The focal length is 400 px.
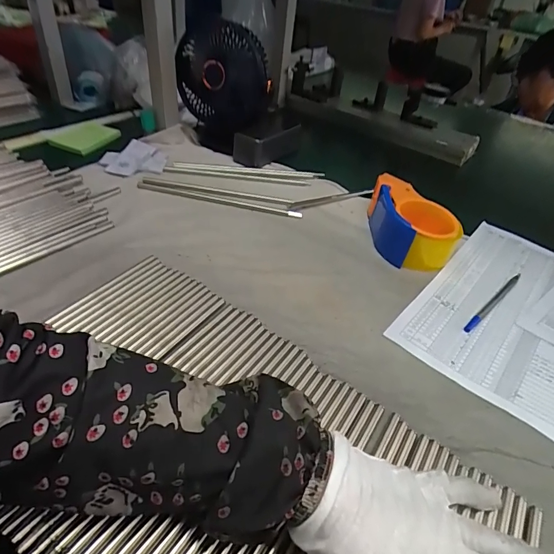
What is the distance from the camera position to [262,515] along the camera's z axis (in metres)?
0.209

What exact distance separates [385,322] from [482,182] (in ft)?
1.756

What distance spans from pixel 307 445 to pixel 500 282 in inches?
14.72

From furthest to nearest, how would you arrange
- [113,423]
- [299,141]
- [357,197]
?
1. [299,141]
2. [357,197]
3. [113,423]

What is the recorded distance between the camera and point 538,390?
1.192ft

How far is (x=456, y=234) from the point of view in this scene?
0.479 meters

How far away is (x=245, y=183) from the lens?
0.628 m

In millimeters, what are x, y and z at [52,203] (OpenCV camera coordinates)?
(-296, -97, 526)

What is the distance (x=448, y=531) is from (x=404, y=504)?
0.029m

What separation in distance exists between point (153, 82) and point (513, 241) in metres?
0.640

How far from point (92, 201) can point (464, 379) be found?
49.5 centimetres

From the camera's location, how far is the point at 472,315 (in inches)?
17.16

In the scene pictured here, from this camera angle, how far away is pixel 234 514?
0.697ft

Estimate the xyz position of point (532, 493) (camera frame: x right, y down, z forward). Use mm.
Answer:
(187, 158, 291)

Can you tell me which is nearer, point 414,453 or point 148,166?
point 414,453

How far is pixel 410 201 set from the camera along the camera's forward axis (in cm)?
52.2

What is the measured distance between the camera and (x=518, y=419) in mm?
342

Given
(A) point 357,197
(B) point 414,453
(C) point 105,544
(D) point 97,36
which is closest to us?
(C) point 105,544

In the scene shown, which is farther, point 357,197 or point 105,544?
point 357,197

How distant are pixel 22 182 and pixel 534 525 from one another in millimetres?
669

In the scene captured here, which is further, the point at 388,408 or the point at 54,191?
the point at 54,191

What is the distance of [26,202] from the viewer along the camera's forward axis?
0.515 metres

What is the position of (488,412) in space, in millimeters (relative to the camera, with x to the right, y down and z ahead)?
(182, 117, 343)
